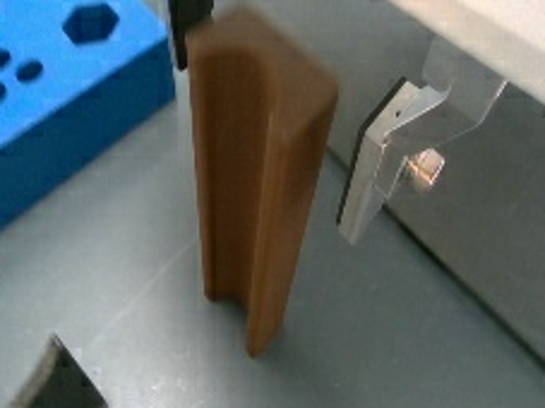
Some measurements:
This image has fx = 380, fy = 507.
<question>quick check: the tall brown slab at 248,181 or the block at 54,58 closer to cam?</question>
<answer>The tall brown slab.</answer>
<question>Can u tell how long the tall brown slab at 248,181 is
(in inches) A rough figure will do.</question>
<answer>6 inches.</answer>
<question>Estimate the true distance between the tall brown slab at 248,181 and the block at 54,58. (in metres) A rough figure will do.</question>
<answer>0.18 metres.</answer>
